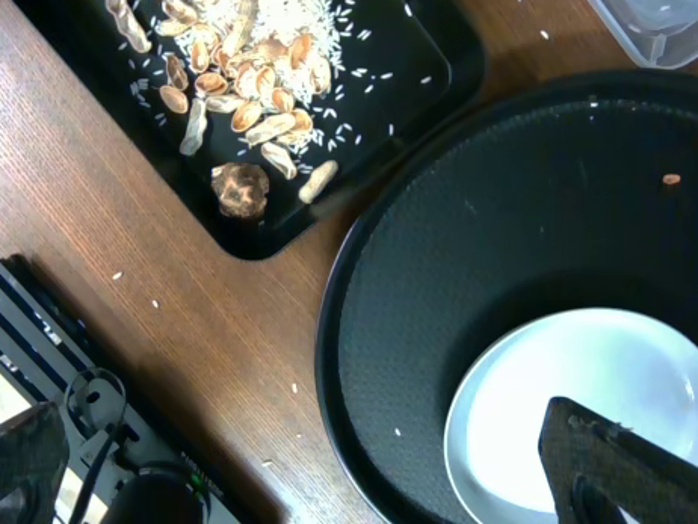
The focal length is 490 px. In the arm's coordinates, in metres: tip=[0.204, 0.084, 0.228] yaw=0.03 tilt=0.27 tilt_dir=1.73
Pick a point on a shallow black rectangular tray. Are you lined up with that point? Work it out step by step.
Shallow black rectangular tray: at (422, 43)
Where the gripper would land: (319, 237)
Offset right in the image ≈ 0.062 m
Offset up in the image ≈ 0.123 m
Image right, in the arm's axes = (cos(yaw), sin(yaw)) = (cos(0.03), sin(0.03)) = (1.000, 0.030)
Image up, in the arm's axes = (-sin(yaw), cos(yaw)) = (-0.030, 1.000)
Move = offset right × image right + offset up × image up = 0.062 × (1.000, 0.030) + 0.123 × (-0.030, 1.000) = (0.058, 0.125) m
New position = tip + move = (0.204, 0.084) + (0.058, 0.125) = (0.262, 0.209) m
Length of the move = √(0.058² + 0.125²) = 0.138 m
Lined up (within 0.02 m)? 0.138 ≥ 0.02, so no
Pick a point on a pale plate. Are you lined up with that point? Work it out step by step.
Pale plate: at (603, 357)
Where the gripper would land: (319, 237)
Offset right in the image ≈ 0.195 m
Offset up in the image ≈ -0.079 m
Image right, in the arm's axes = (cos(yaw), sin(yaw)) = (cos(0.03), sin(0.03)) = (1.000, 0.030)
Image up, in the arm's axes = (-sin(yaw), cos(yaw)) = (-0.030, 1.000)
Move = offset right × image right + offset up × image up = 0.195 × (1.000, 0.030) + (-0.079) × (-0.030, 1.000) = (0.197, -0.073) m
New position = tip + move = (0.204, 0.084) + (0.197, -0.073) = (0.401, 0.011) m
Length of the move = √(0.197² + (-0.073)²) = 0.210 m
Lined up (within 0.02 m)? 0.210 ≥ 0.02, so no
